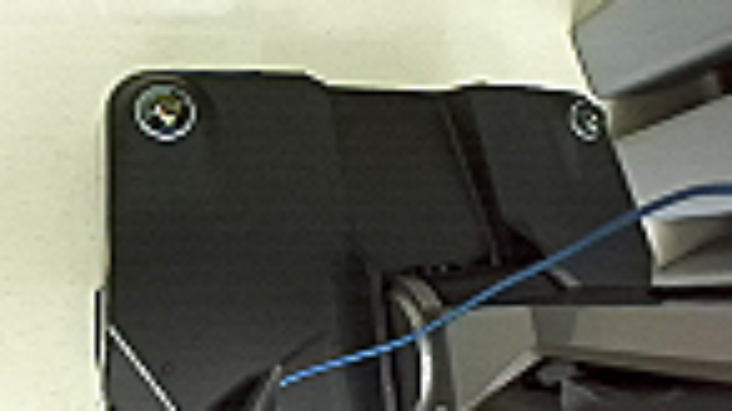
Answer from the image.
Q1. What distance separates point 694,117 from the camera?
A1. Approximately 0.89 metres.

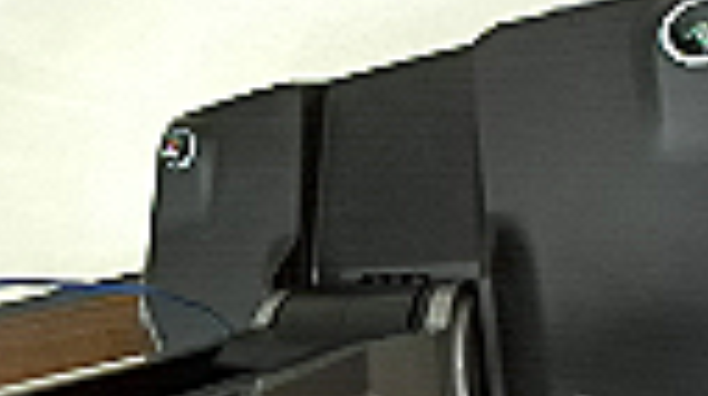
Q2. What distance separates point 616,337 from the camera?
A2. Approximately 0.37 metres.

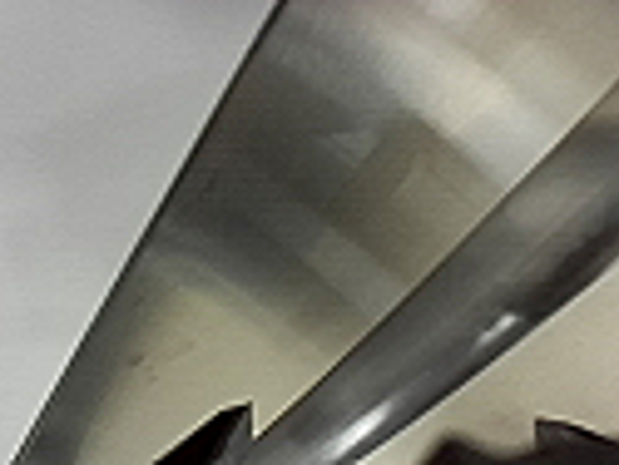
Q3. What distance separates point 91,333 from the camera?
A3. Approximately 0.17 metres.

